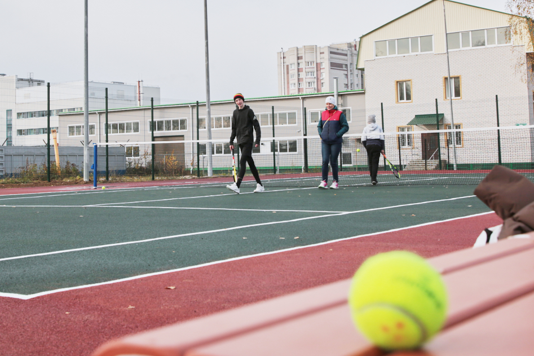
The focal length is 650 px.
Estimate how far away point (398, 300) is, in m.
0.995
